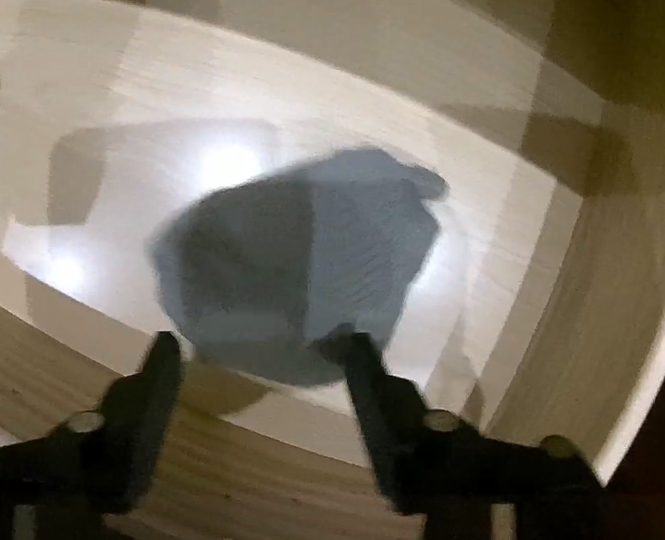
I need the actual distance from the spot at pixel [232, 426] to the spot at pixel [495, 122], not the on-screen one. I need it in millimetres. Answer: 173
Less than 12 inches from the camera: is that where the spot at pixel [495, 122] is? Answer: yes
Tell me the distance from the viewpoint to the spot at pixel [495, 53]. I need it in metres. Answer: 0.159
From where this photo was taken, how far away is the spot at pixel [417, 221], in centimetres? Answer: 16.6
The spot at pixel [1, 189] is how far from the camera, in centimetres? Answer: 15.0
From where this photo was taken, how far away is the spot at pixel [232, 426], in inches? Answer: 6.6
